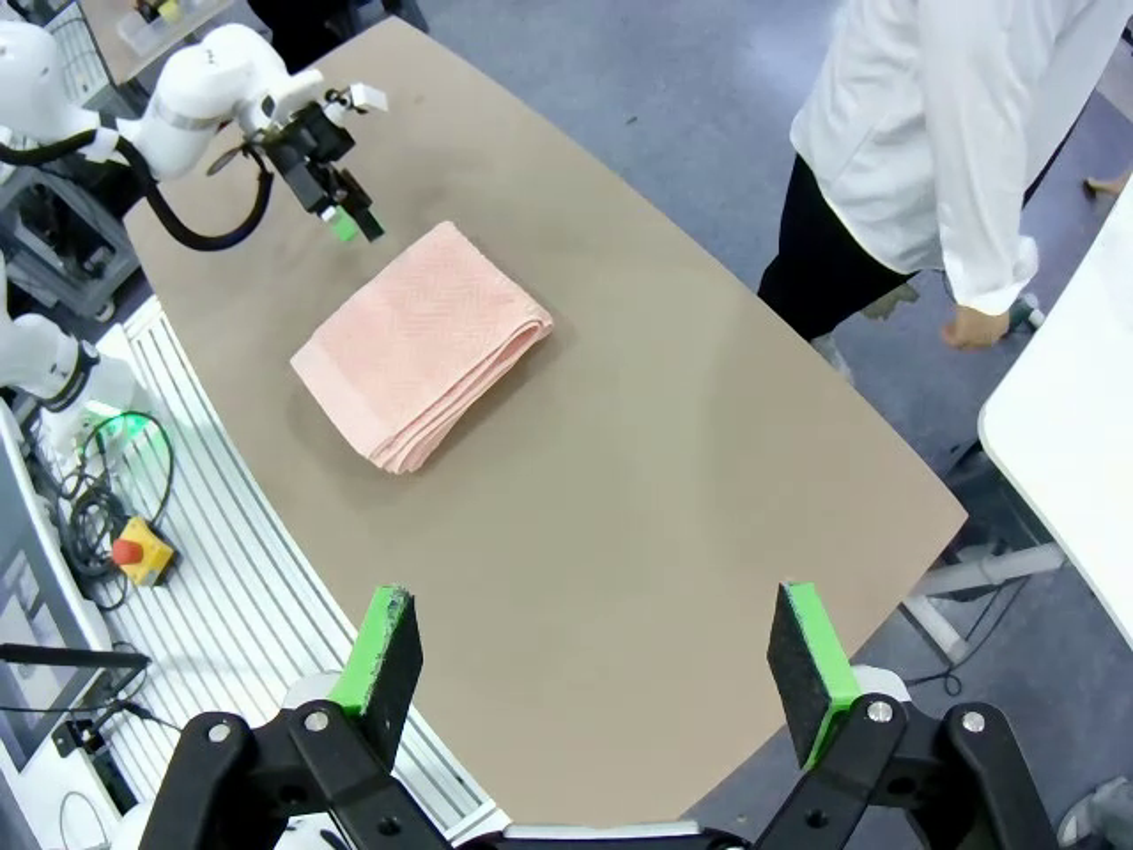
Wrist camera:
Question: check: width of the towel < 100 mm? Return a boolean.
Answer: false

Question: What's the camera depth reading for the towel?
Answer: approx. 676 mm

